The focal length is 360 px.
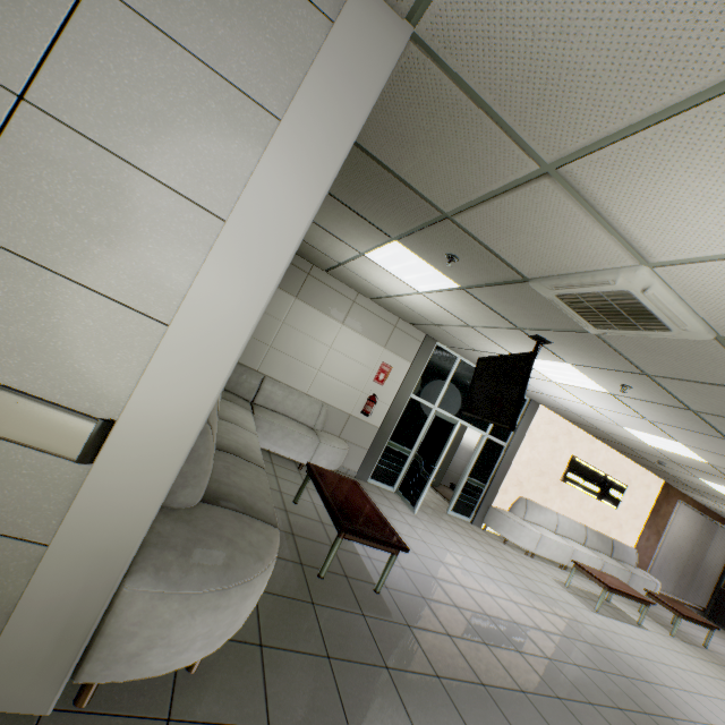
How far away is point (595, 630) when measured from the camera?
5.65 m

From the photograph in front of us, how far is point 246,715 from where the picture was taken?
1.85 metres

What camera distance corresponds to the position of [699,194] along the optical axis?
1.71m

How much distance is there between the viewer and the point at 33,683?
143 cm

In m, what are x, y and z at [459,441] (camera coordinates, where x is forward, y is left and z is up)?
(11.04, -2.95, -2.40)

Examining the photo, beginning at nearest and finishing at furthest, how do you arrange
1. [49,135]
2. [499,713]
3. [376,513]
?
[49,135], [499,713], [376,513]

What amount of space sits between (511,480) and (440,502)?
71.6 inches

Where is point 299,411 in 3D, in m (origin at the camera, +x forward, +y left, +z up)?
(6.55, 1.14, -0.89)

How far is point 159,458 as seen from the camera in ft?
4.89

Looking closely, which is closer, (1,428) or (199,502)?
(1,428)

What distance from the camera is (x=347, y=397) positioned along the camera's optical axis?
7160mm

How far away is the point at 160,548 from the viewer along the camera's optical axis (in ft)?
5.73

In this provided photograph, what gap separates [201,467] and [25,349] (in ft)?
3.75

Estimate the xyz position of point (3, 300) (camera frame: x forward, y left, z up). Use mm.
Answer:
(1285, 1271, 219)

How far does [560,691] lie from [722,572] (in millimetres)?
14659

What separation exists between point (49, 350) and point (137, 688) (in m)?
1.64

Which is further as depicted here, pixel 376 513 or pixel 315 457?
pixel 315 457

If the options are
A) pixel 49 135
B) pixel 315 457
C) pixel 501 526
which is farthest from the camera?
pixel 501 526

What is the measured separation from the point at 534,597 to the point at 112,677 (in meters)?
6.11

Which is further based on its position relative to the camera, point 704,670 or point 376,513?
point 704,670

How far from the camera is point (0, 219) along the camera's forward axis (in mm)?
1256

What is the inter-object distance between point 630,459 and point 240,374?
10621 mm

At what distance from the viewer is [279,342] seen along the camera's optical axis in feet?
21.6
